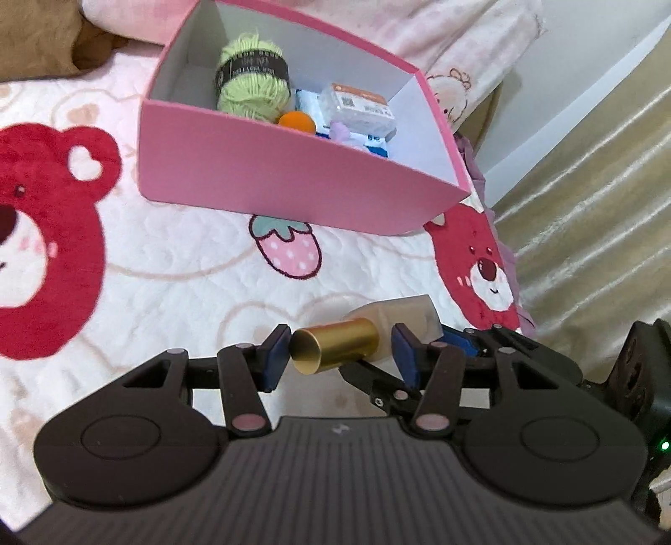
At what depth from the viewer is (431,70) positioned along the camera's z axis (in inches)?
14.47

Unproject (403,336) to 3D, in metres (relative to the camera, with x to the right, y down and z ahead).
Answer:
(0.027, 0.031, 0.126)

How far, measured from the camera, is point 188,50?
263 mm

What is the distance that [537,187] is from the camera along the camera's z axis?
0.623 m

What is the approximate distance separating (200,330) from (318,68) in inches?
12.52

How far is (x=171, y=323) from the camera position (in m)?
0.197

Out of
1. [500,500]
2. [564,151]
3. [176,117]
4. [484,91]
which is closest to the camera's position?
[500,500]

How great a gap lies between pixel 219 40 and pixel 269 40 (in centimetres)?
5.7

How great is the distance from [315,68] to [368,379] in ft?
1.131

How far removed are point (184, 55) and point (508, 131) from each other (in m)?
0.858

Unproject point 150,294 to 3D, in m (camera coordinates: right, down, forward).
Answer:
(-0.134, 0.023, 0.197)

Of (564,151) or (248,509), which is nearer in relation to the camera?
(248,509)

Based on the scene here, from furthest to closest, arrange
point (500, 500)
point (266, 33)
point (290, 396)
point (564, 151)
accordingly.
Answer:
1. point (564, 151)
2. point (266, 33)
3. point (290, 396)
4. point (500, 500)

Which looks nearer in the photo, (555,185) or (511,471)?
(511,471)

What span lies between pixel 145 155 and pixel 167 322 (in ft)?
0.380

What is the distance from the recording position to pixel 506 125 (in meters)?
0.746

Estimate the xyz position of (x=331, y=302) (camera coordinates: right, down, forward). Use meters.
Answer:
(-0.005, 0.036, 0.276)

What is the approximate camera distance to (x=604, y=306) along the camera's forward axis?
0.523 m

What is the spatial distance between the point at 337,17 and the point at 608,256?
707 millimetres

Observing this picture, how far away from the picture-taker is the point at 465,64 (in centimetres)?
36.5

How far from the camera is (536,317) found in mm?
665

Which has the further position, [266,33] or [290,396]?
[266,33]

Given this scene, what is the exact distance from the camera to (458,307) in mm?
357
